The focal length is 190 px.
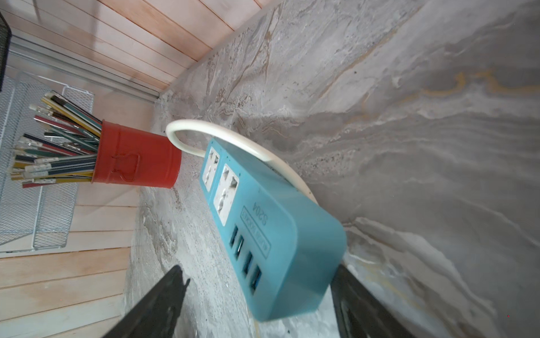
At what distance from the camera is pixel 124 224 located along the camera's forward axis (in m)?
0.555

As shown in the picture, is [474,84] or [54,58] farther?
[54,58]

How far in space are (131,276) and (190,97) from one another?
45.6 centimetres

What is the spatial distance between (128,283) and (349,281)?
619mm

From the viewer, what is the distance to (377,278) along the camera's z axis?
0.107 meters

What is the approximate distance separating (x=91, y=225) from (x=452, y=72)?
0.737 meters

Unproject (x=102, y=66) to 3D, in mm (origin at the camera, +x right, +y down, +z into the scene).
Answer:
(-432, -246, 466)

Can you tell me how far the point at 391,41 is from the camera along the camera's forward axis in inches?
4.62

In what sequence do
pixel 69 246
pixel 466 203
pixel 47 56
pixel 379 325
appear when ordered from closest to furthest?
pixel 379 325
pixel 466 203
pixel 47 56
pixel 69 246

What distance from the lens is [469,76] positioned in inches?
3.65

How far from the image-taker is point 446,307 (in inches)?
3.48

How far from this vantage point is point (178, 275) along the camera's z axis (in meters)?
0.087

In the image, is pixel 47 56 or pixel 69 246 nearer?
pixel 47 56

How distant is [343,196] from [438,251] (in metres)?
0.048

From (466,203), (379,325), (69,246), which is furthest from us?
(69,246)

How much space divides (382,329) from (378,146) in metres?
0.084

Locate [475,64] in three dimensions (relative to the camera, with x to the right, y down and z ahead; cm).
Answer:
(9.3, -4.4, 9.2)

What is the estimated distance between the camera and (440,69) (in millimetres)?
100

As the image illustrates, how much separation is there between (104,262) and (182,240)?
0.448 metres

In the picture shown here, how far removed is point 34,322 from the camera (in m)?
0.438

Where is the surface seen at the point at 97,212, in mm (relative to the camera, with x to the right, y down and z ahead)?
(-487, 116, 511)

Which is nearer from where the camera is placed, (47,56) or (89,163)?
(89,163)

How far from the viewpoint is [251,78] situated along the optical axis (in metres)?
0.215
